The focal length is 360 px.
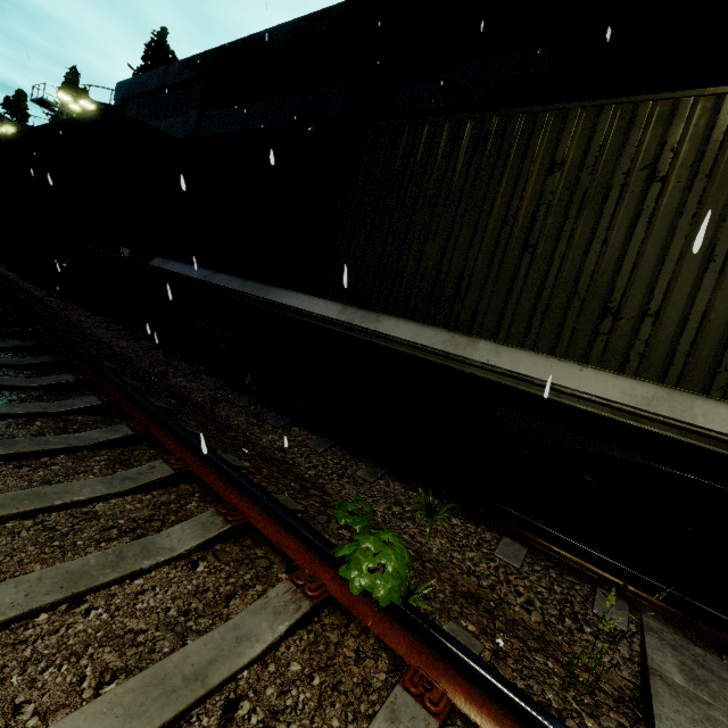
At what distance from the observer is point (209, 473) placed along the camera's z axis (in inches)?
113

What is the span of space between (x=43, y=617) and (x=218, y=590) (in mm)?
748

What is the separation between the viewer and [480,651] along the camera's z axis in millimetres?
2021

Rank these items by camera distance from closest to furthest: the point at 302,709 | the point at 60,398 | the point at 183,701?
the point at 183,701 → the point at 302,709 → the point at 60,398

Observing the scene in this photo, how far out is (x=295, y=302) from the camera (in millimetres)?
5266

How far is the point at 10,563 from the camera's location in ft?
6.00

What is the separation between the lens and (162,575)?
6.57 ft

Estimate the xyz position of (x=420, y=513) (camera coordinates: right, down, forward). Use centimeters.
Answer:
(55, 146, 355)

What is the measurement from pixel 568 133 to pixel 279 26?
1468 cm

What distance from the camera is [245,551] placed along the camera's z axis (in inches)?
93.3

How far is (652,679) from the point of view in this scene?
2.17 metres

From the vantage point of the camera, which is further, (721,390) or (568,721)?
(721,390)

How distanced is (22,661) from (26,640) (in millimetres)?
98

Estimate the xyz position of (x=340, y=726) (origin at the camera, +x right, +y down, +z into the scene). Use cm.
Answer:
(-10, 151, 151)

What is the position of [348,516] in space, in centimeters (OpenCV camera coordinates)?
(-12, 121, 288)

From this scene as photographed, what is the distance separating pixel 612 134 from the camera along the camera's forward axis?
3322mm

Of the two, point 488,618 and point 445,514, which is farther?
point 445,514

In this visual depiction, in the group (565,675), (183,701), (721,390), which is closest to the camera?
(183,701)

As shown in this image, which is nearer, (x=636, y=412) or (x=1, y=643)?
(x=1, y=643)

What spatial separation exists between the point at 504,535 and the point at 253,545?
2.27m

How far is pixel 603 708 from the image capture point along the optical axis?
197 cm

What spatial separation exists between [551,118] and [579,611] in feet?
14.4

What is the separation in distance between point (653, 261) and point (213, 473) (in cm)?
405
